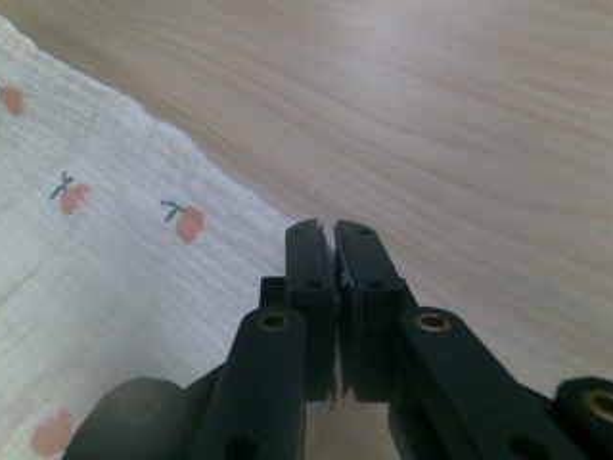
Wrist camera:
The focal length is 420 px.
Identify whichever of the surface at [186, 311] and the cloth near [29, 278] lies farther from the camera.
It would be the cloth near [29, 278].
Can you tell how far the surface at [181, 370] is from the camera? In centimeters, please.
I'd estimate 14.0 cm.
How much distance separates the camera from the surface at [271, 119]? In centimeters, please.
21.3 cm.
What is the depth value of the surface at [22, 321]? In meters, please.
That's 0.172 m.
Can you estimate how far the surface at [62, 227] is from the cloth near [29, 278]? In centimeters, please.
They're about 2.7 cm apart.
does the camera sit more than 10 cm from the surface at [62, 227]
Yes.
